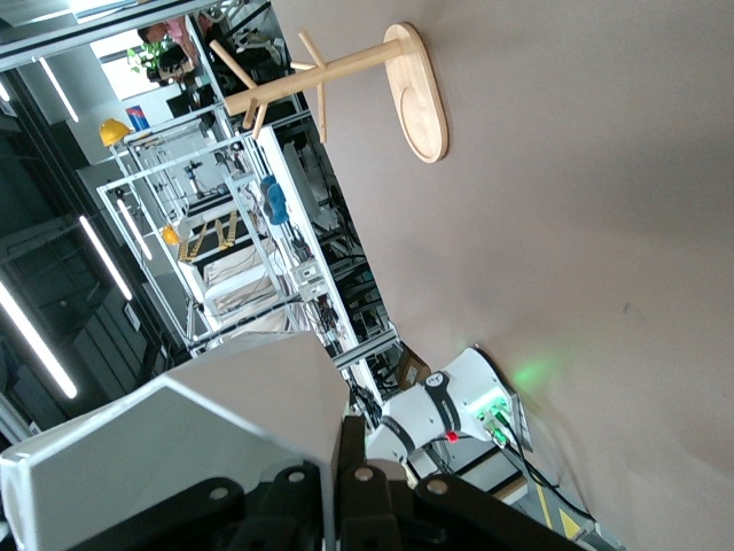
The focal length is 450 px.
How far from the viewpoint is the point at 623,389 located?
0.57m

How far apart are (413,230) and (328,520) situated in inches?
37.14

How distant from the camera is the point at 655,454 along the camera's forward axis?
0.57 m

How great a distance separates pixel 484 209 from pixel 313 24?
0.69m

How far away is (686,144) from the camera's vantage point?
1.176ft

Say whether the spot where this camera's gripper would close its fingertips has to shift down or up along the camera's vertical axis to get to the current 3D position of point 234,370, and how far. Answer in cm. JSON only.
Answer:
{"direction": "up", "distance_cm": 2.7}

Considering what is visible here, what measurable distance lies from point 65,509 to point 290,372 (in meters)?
0.08

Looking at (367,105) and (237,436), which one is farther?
(367,105)

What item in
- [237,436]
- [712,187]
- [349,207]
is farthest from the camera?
[349,207]

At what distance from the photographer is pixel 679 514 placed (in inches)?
22.81

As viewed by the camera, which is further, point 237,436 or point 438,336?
point 438,336

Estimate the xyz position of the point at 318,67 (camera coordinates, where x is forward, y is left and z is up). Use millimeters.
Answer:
(618, 72, 294)

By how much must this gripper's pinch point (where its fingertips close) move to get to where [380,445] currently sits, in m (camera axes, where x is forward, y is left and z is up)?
(0.751, -0.032, -0.288)

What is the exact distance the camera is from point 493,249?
0.73m

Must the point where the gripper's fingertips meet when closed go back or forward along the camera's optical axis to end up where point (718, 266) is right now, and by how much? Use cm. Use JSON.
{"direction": "forward", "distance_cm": 21.6}

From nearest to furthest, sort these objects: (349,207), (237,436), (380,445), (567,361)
(237,436) → (567,361) → (380,445) → (349,207)

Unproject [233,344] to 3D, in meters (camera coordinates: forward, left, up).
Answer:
(0.188, 0.058, -0.029)

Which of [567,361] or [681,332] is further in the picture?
[567,361]

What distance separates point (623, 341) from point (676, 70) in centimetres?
31.4

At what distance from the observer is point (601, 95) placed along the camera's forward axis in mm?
412

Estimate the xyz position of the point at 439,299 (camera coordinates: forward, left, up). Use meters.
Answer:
(1.081, -0.170, -0.053)

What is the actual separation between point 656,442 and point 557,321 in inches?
7.54

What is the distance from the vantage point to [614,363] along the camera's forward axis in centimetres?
56.9

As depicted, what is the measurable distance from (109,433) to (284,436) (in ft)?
0.21

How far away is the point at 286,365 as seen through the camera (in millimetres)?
166

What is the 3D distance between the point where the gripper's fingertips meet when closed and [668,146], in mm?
379

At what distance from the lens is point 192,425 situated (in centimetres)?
16.9
